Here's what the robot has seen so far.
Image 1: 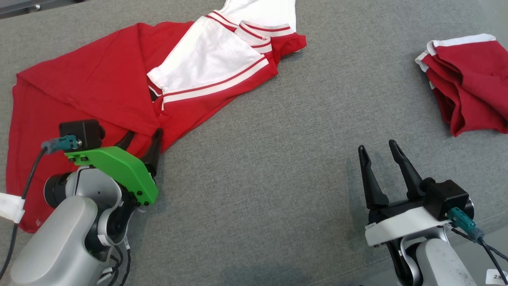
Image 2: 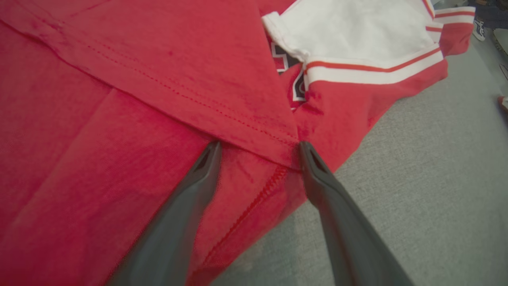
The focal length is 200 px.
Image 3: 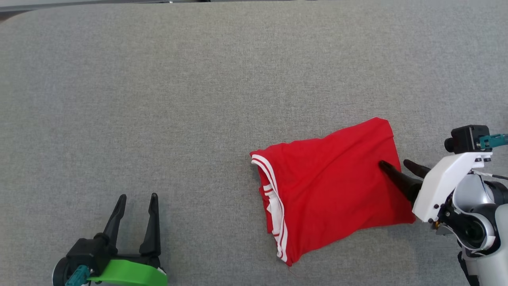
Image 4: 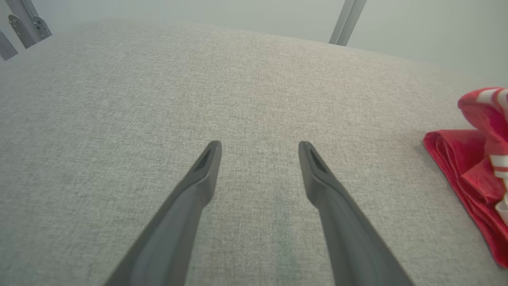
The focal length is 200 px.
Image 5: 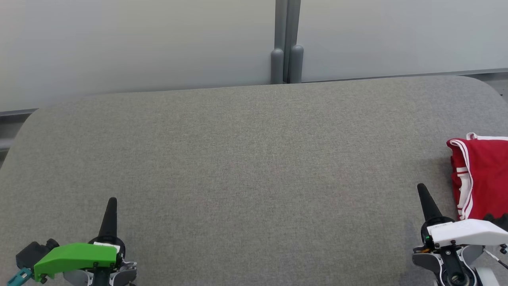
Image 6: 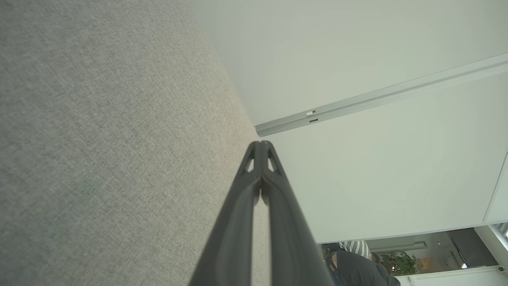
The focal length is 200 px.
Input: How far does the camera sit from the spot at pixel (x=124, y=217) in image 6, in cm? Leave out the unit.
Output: 14.0
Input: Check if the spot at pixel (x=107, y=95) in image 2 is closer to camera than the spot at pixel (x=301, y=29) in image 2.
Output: Yes.
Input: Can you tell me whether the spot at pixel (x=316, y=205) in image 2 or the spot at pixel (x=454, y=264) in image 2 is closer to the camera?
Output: spot at pixel (x=316, y=205) in image 2
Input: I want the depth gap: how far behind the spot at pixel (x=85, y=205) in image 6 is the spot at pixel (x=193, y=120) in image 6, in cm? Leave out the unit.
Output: 11.8
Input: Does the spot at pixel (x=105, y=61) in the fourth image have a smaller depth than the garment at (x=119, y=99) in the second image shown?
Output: No.
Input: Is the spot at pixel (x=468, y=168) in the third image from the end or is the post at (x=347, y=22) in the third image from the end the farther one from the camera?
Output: post at (x=347, y=22) in the third image from the end
